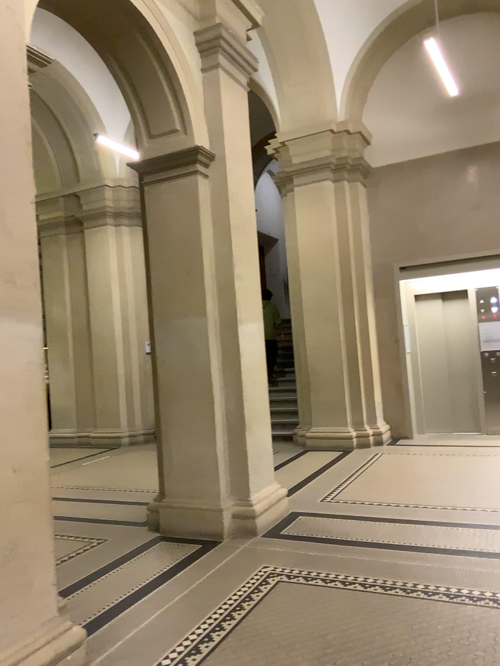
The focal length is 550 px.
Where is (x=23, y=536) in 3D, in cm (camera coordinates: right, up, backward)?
(-103, -96, -252)

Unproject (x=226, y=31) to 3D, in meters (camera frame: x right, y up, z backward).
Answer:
(-0.19, 2.56, -4.80)

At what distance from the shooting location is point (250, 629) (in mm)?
2945

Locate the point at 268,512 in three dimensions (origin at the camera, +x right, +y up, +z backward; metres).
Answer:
(0.17, -1.63, -4.82)

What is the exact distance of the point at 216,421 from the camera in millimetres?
4594

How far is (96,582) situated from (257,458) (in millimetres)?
1658

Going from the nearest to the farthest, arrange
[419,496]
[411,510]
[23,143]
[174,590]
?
[23,143], [174,590], [411,510], [419,496]

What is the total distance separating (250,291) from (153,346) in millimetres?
1005

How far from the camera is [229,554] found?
4.03 metres

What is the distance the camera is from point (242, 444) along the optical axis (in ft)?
15.5

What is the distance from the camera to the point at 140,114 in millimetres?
4727

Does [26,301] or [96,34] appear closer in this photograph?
[26,301]

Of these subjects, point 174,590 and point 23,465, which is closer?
point 23,465

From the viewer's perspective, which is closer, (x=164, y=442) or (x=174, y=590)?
(x=174, y=590)

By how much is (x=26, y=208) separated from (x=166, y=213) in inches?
80.7

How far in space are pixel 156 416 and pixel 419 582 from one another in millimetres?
2384

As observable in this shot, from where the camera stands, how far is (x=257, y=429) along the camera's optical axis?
15.8 feet

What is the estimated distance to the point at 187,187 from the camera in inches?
185

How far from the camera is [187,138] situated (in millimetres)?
4633

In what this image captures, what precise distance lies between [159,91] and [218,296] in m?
1.76

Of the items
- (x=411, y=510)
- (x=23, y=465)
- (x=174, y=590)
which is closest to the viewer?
(x=23, y=465)

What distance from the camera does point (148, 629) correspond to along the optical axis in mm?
3029

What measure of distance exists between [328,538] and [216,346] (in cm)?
177
